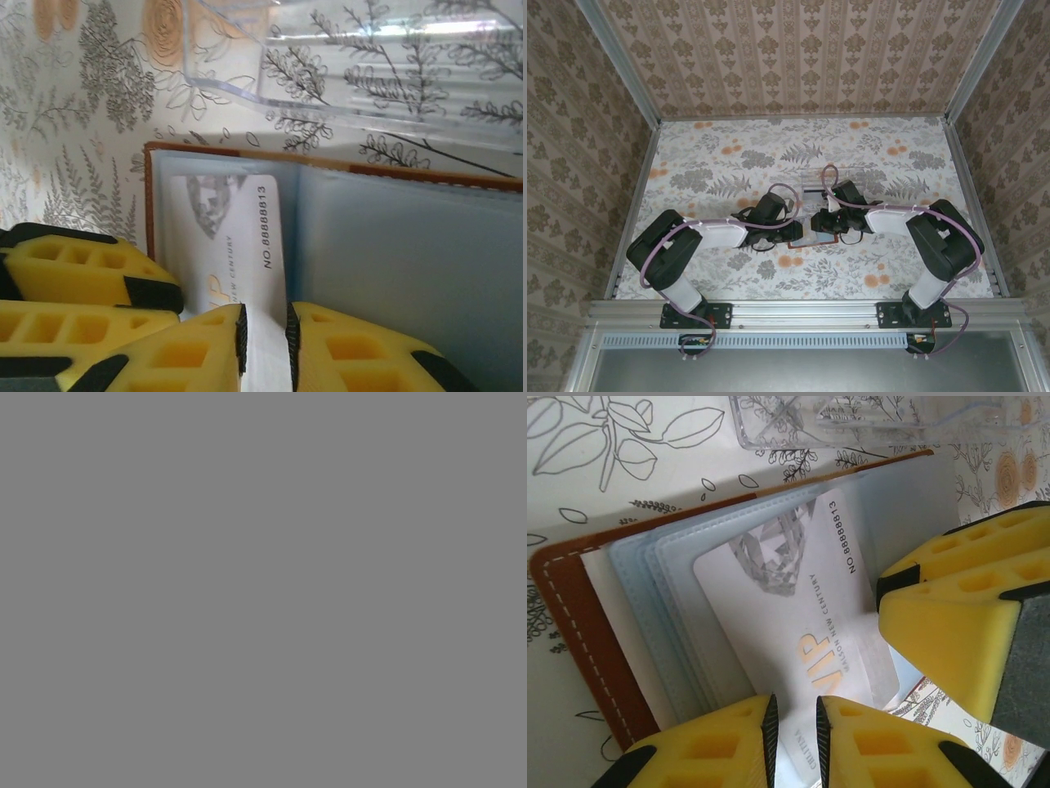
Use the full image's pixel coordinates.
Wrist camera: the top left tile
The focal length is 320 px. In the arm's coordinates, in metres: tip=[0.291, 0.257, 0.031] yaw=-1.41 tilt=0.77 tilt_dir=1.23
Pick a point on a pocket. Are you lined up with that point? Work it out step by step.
Pocket: pixel (392, 253)
Going straight down, the gripper lands at: (280, 309)
Gap right in the image ≈ 0.030 m
Gap up in the image ≈ 0.021 m
Image right, in the arm's axes = (cos(yaw), sin(yaw)) = (cos(-1.41), sin(-1.41)) = (0.160, -0.987)
Image up, in the arm's axes = (-sin(yaw), cos(yaw)) = (0.987, 0.160)
Move = gap right * image right + gap up * image up = 0.030 * (0.160, -0.987) + 0.021 * (0.987, 0.160) = (0.026, -0.026) m
New position = tip + move = (0.291, 0.257) + (0.026, -0.026) = (0.317, 0.231) m
Distance to move = sqrt(0.026^2 + (-0.026)^2) = 0.037 m
Lined up (within 0.02 m)? 0.037 >= 0.02, so no
